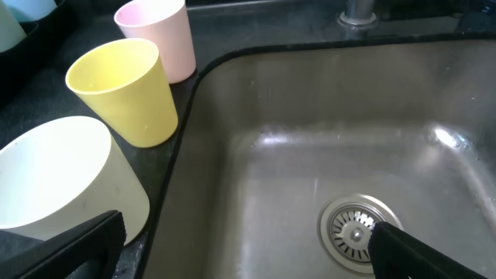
### which direction in depth does the yellow cup at [116, 77] travel to get to the white cup at [70, 180]: farther from the camera or closer to it?
Closer

### would moving the gripper left put more distance between it and the white cup at [70, 180]? (Y/N)
N

### Is the gripper located left or right of the yellow cup at [116, 77] in the camera view?
Right

### With respect to the picture, does the yellow cup at [116, 77] head down or up to reach the white cup at [70, 180]?
Down

